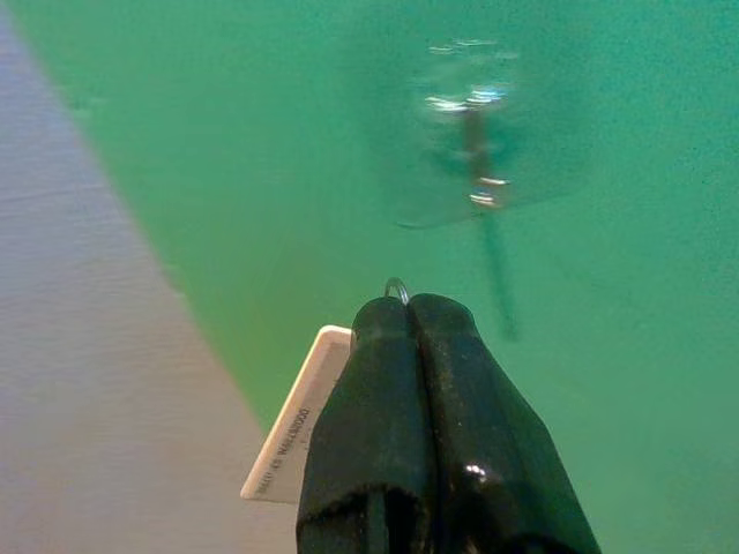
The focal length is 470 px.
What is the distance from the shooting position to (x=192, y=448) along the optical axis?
0.223 meters

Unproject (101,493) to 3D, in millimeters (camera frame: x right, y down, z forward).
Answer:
(-144, 115, 247)

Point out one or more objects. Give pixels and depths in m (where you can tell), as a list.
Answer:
- white paper tag (295,434): 0.120 m
- thin metal key ring (397,287)
- small metal hook (478,157): 0.131 m

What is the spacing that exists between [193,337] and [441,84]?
0.131 m

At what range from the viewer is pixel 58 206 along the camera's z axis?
0.157 meters

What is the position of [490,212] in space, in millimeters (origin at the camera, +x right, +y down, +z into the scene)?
(35, -19, 140)

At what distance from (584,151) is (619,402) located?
0.345 feet

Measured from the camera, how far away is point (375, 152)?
0.132 m

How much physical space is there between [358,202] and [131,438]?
6.64 inches

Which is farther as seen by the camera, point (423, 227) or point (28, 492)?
point (28, 492)

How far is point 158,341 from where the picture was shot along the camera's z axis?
0.613ft

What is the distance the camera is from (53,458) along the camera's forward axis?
0.233 meters

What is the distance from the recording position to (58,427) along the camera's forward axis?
22.1cm

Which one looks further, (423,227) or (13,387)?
(13,387)

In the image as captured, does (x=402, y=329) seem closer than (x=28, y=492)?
Yes

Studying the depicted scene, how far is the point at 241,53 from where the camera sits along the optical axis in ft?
0.395

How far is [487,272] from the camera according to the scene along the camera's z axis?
152 millimetres

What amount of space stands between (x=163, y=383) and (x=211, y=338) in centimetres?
4.8
